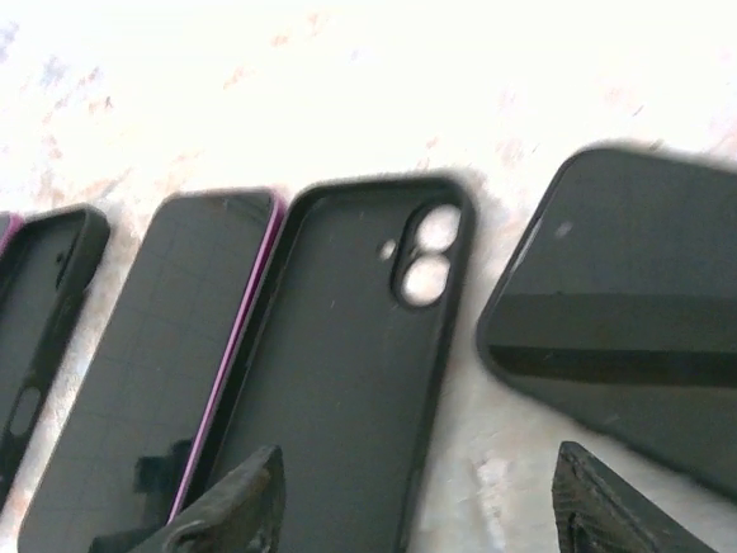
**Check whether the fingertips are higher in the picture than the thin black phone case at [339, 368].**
no

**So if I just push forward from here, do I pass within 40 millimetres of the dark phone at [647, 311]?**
no

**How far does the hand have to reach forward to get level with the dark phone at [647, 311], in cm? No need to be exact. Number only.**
3

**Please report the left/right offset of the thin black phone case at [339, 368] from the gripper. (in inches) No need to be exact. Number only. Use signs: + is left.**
1

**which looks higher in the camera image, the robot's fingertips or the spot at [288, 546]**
the robot's fingertips

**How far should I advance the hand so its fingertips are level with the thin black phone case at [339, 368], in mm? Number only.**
57

